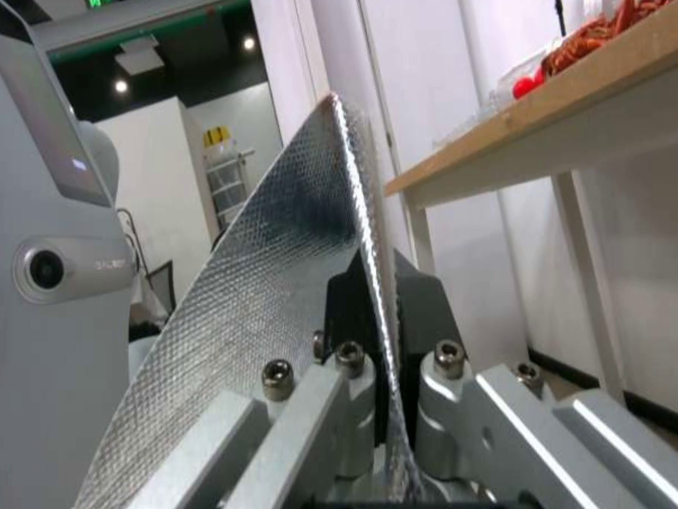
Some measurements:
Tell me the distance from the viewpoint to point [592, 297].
around 102.9 cm
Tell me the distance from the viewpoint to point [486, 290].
around 146.3 cm
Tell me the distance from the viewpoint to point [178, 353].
around 14.3 cm
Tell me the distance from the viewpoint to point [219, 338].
around 14.8 cm
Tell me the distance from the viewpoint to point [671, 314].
around 89.6 cm
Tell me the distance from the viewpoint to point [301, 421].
around 7.2 cm
